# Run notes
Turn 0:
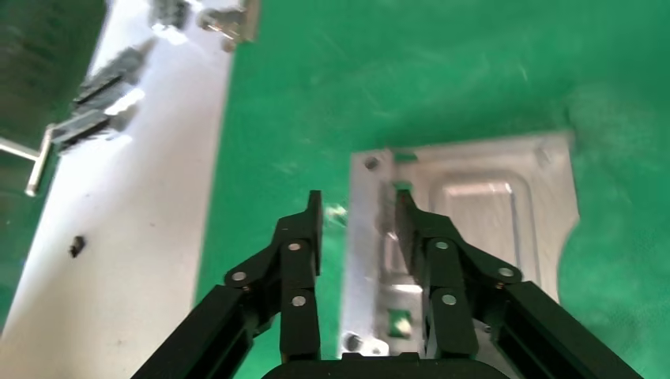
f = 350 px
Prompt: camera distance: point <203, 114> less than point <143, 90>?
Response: yes

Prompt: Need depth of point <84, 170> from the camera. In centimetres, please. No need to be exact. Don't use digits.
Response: fifty-one centimetres

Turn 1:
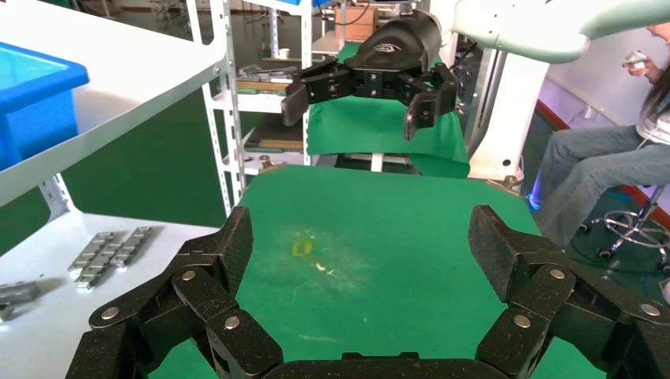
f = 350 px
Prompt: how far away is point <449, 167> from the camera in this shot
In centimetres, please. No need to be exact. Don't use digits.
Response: one hundred twenty-seven centimetres

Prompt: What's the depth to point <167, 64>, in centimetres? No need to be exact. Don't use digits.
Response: fifty-one centimetres

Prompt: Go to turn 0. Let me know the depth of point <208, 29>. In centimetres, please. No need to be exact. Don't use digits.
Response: fifty-two centimetres

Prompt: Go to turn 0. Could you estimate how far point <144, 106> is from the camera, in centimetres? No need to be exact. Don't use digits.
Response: fifty-one centimetres

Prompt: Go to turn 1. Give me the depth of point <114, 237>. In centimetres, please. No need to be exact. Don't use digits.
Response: seventy centimetres

